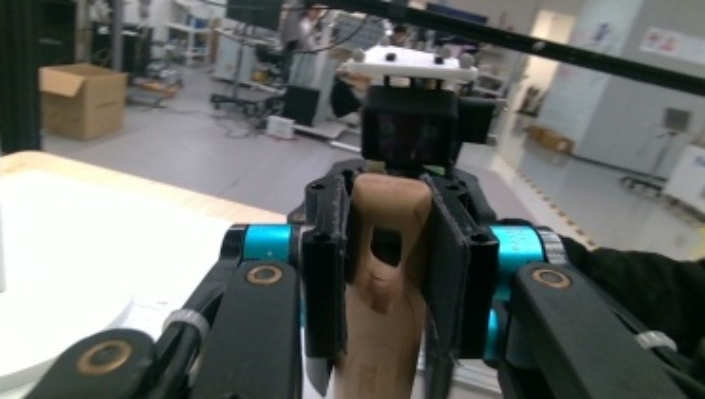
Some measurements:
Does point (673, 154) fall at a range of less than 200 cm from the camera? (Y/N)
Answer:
N
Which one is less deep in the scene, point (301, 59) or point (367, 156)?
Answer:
Point (367, 156)
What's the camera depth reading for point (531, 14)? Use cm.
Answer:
Roughly 502 cm
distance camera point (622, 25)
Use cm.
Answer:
Roughly 443 cm
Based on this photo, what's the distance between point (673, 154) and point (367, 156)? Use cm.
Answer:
Roughly 499 cm
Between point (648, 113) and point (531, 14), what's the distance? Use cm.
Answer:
Roughly 182 cm
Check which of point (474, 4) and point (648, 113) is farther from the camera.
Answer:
Point (474, 4)
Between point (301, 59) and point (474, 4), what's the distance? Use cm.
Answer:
Roughly 271 cm
